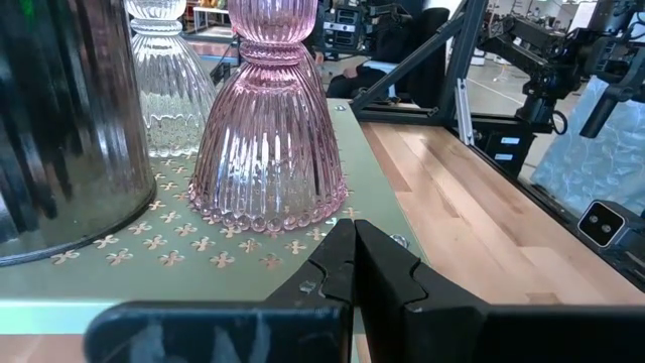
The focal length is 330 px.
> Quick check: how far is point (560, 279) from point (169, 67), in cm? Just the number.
40.5
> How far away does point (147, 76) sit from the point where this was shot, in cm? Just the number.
17.1
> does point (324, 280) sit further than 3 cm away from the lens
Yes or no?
yes
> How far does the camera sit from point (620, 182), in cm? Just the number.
202.1
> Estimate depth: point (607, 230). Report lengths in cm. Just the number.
37.4
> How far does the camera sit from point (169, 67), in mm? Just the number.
173
